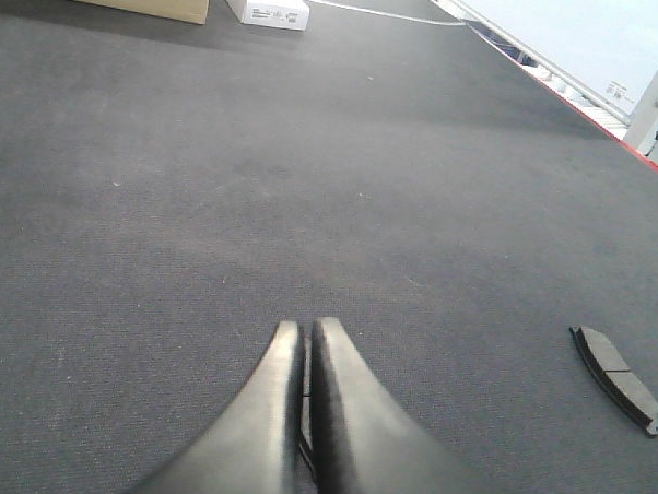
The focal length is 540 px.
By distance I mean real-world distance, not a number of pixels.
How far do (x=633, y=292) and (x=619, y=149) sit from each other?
47.2 centimetres

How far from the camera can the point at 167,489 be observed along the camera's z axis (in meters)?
0.061

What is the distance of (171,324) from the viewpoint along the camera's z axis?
0.414m

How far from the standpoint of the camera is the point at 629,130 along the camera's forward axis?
1051 mm

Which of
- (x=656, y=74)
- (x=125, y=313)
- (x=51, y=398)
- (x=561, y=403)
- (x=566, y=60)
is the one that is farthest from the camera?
(x=566, y=60)

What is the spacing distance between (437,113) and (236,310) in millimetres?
612

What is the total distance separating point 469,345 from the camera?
0.487 metres

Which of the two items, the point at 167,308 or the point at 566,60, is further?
the point at 566,60

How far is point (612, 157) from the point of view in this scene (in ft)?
3.133

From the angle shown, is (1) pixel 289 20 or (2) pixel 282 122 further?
(1) pixel 289 20

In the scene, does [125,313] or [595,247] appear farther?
[595,247]

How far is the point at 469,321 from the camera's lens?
513 mm

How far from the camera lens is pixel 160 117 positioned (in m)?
0.666

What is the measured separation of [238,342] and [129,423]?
0.101m

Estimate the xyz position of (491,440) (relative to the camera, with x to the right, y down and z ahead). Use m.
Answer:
(0.120, 0.143, 0.415)

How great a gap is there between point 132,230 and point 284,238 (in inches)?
5.67

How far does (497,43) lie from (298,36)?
66.7cm

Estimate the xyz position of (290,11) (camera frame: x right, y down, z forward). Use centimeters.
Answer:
(-7.7, -47.0, 105.8)

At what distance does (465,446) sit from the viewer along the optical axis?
405 mm

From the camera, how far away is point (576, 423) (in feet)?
1.482

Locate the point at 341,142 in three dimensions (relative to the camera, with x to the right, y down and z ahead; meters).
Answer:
(0.018, -0.145, 0.742)

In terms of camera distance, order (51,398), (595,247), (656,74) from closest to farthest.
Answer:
(51,398)
(595,247)
(656,74)
